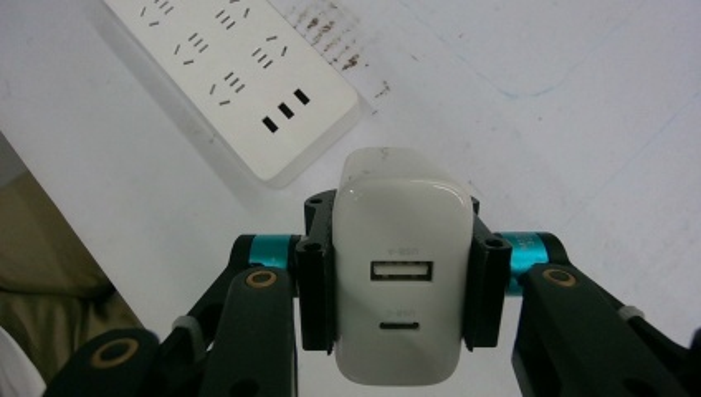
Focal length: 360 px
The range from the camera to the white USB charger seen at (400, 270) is 8.3 cm.
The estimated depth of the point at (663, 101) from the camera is 24.9 cm.
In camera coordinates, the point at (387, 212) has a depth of 7.9 cm.
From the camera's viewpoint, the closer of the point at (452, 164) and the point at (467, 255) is the point at (467, 255).
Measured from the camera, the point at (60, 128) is 28.0 cm away.
